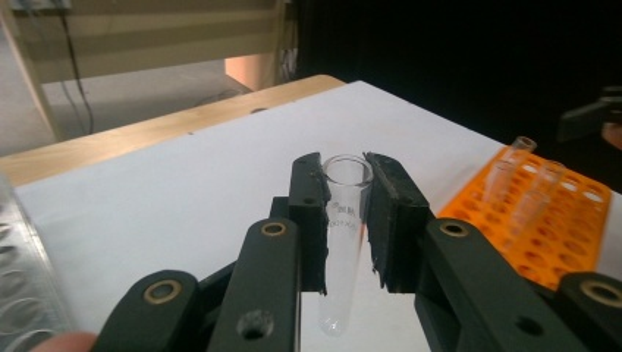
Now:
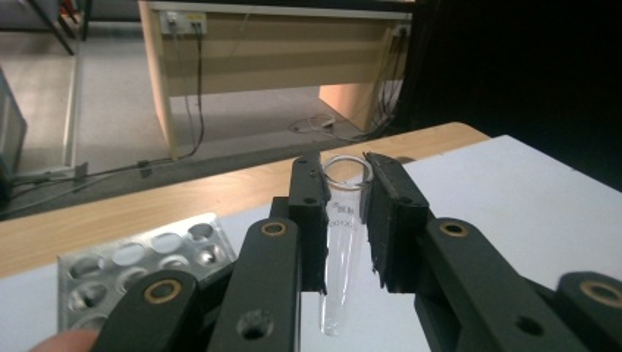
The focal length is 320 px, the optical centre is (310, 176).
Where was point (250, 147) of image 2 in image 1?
hidden
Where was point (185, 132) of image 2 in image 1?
[71, 122]
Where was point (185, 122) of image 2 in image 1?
[68, 111]
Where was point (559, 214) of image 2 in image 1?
[386, 139]
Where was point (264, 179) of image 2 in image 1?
[109, 142]
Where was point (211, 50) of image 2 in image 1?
[82, 27]
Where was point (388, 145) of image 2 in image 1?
[249, 100]
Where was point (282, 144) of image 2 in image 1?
hidden
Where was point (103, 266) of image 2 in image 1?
out of view
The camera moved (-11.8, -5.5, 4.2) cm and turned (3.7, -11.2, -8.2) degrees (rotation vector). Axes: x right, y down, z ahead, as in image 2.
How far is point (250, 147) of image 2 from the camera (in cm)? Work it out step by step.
Match in image 1: hidden, so can't triangulate
Depth ≈ 175.8 cm
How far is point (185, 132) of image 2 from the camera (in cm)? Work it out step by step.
Match in image 1: (71, 122)
Lens distortion: small
With the camera's turn undone = (71, 122) rotated by (-3.7, 11.2, 8.2) degrees = (166, 122)
Parallax in x = 166 - 185 = -19 px
Pixels from centre = 166 - 310 = -144 px
Depth = (focal length · move right - pixels from centre · move ahead) / parallax = (320 · (-11.8) - (-144) · 4.2) / (-19) = (-3776 - (-604.8)) / (-19) = -3171.2 / (-19) = 166.9 cm
